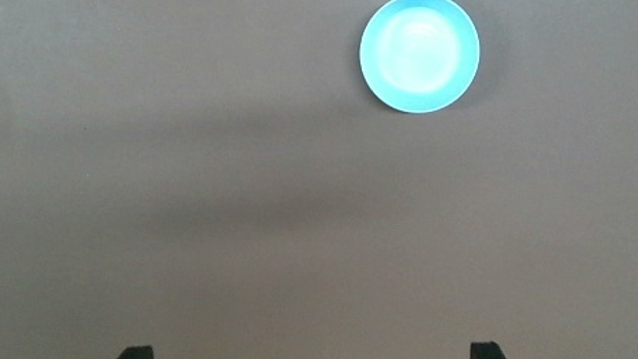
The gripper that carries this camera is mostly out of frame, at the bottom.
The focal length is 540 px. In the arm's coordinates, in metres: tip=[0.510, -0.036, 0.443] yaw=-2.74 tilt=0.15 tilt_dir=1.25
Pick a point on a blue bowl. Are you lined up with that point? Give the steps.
Blue bowl: pixel (420, 44)
Spot straight below the gripper: (373, 122)
Offset right in the picture ~ 0.049 m
Offset up in the picture ~ 0.086 m
Picture right, in the arm's axes = (cos(yaw), sin(yaw)) = (cos(-2.74), sin(-2.74)) = (-0.920, -0.391)
Picture up, in the arm's axes = (-sin(yaw), cos(yaw)) = (0.391, -0.920)
Move = offset right * picture right + offset up * picture up = 0.049 * (-0.920, -0.391) + 0.086 * (0.391, -0.920) = (-0.011, -0.098) m
Goal = tip + move = (0.510, -0.036) + (-0.011, -0.098) = (0.499, -0.134) m
Length of the move = sqrt((-0.011)**2 + (-0.098)**2) = 0.099 m
Lined up (within 0.02 m)? 0.099 >= 0.02, so no
